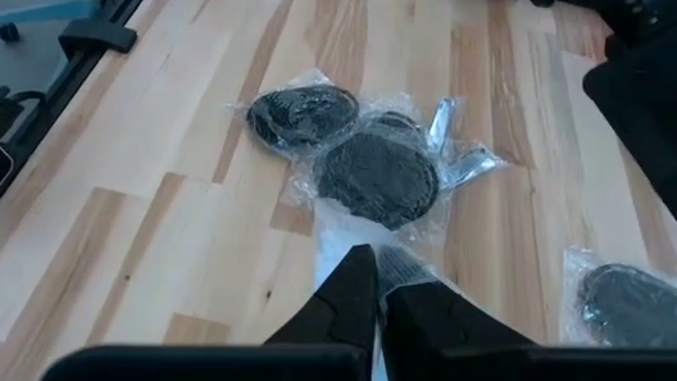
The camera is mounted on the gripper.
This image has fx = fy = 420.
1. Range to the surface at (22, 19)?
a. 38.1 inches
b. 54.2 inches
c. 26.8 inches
b
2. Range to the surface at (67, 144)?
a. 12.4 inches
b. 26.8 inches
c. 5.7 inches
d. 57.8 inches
a
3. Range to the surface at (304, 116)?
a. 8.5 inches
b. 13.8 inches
b
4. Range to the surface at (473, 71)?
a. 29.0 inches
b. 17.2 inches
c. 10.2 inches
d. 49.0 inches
b
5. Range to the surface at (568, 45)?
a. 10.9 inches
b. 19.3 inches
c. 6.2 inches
b
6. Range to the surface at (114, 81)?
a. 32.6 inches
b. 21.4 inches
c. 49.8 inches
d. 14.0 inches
d
